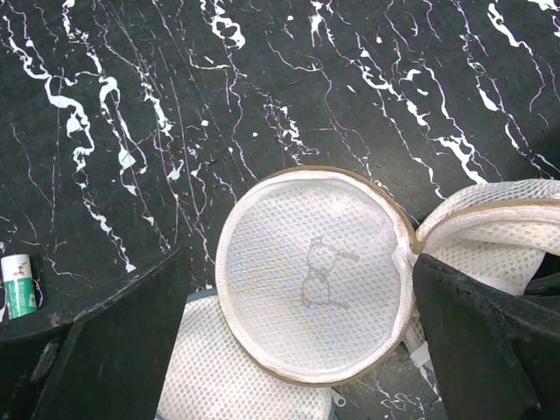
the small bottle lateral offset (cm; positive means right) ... -24
